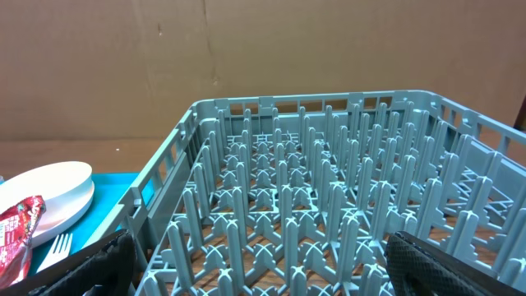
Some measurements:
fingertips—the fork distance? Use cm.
35.3 cm

